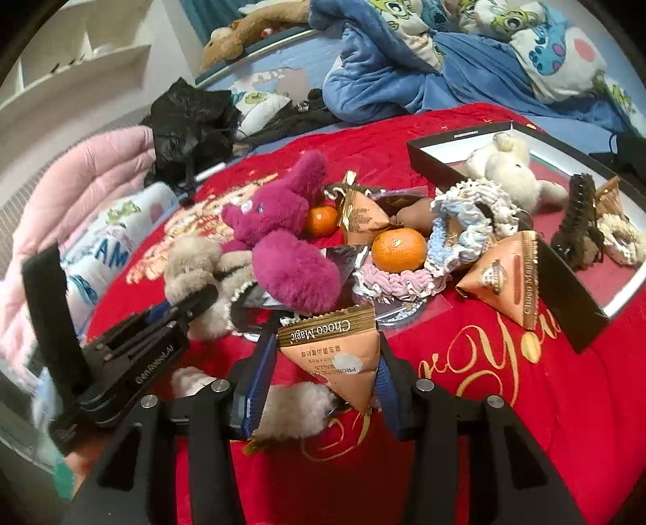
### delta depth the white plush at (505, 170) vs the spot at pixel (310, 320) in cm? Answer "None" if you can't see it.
3.5

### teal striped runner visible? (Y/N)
N

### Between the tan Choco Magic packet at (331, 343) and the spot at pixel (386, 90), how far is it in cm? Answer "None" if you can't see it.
77.1

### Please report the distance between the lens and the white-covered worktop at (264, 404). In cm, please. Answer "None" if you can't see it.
None

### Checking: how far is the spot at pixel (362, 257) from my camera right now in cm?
17.9

